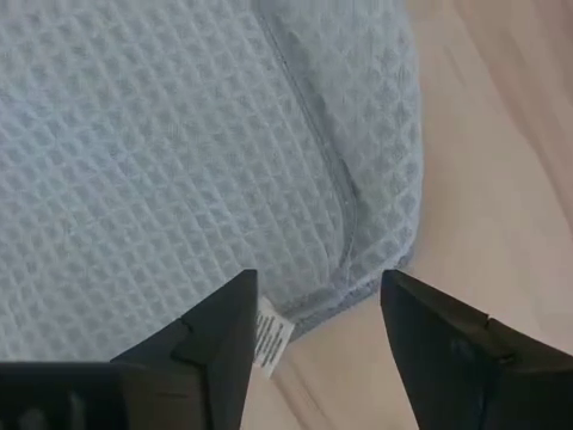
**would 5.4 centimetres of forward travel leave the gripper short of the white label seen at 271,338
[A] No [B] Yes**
A

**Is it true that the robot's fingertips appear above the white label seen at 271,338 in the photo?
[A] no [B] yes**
B

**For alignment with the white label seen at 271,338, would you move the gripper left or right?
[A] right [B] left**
B

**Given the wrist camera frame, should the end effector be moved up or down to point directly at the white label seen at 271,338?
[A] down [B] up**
A

